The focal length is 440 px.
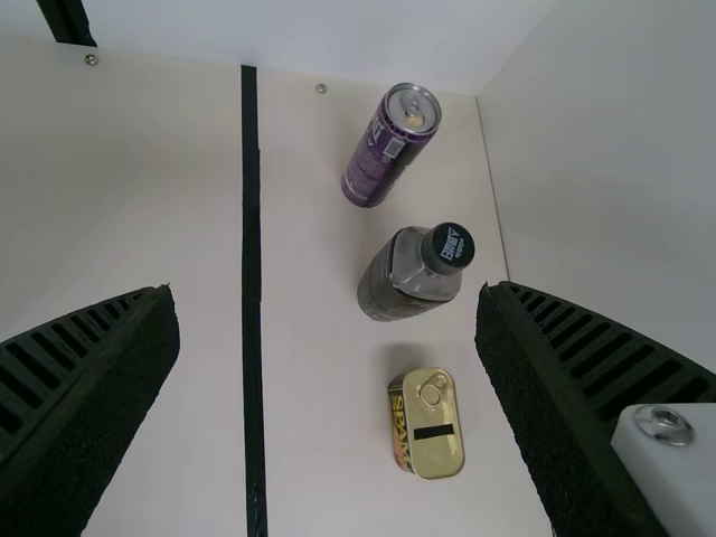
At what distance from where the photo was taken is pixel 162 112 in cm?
48.1

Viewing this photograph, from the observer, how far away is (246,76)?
52.5cm

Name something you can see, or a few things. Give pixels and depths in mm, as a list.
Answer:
- bottle (402, 281): 369 mm

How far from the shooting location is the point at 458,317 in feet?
1.68

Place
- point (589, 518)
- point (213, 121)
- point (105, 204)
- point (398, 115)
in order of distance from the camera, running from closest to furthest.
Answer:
point (589, 518)
point (398, 115)
point (105, 204)
point (213, 121)

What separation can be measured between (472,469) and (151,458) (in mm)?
316

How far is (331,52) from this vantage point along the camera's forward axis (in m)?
0.52

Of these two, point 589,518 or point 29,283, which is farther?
point 29,283

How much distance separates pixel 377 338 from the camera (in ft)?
1.56

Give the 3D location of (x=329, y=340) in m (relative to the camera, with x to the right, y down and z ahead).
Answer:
(-0.030, 0.076, 0.459)

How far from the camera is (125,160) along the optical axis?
0.45 metres

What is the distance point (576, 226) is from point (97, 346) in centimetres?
45.8

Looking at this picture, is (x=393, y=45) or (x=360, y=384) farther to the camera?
(x=393, y=45)

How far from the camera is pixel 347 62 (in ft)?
1.77

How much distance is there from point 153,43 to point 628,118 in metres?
0.49

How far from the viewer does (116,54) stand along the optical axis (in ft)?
1.59

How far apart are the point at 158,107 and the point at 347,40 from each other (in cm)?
22.7

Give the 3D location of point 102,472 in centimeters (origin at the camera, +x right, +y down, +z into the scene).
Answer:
(-4.6, 3.7, 7.9)
